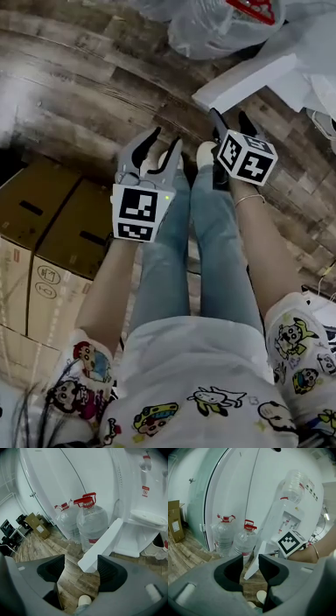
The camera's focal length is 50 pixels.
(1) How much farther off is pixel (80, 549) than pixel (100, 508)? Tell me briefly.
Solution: Relative to pixel (100, 508), pixel (80, 549) is further back by 13 inches.
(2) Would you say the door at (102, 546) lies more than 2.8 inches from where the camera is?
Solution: Yes.
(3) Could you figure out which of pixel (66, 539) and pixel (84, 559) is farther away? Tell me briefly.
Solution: Comparing pixel (84, 559) and pixel (66, 539), the more distant object is pixel (66, 539).
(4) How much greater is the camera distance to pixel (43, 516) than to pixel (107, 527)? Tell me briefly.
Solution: The extra depth of pixel (43, 516) over pixel (107, 527) is 41 inches.
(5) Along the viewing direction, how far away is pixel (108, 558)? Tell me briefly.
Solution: Along the camera's viewing axis, pixel (108, 558) is 3 inches out.
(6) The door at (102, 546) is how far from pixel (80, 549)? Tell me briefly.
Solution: A string stretched from pixel (80, 549) to the door at (102, 546) would measure 19 inches.
